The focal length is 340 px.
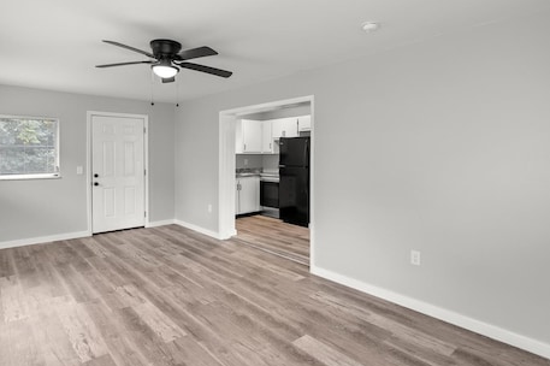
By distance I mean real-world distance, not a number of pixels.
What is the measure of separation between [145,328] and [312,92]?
113 inches

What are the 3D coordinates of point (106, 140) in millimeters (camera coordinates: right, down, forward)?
(-2842, -728, 5513)

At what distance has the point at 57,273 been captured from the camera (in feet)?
12.4

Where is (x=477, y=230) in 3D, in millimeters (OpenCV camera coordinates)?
(1546, 352, 2796)

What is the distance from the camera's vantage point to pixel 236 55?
3.30 m

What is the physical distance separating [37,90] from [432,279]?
5.55 metres

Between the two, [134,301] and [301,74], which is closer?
[134,301]

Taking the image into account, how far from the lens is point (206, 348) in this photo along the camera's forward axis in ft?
8.09

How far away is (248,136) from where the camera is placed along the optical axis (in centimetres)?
717

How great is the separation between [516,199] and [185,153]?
4879 mm

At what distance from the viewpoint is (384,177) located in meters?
3.32

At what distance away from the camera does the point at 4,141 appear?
181 inches

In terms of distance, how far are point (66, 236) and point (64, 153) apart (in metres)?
1.30

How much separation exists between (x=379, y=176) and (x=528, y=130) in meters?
1.19

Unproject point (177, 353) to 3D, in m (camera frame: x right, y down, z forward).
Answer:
(-0.68, 1.16, 2.39)

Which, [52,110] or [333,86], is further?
[52,110]

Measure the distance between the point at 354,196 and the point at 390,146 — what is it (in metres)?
0.64

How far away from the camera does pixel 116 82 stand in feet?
14.2

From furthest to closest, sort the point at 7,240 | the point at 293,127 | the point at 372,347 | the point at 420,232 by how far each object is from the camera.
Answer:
1. the point at 293,127
2. the point at 7,240
3. the point at 420,232
4. the point at 372,347

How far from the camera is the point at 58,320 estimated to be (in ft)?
9.04

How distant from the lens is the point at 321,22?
250 cm

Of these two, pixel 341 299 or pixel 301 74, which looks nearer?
pixel 341 299

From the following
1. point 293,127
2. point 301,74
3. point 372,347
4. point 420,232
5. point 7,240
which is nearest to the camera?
point 372,347
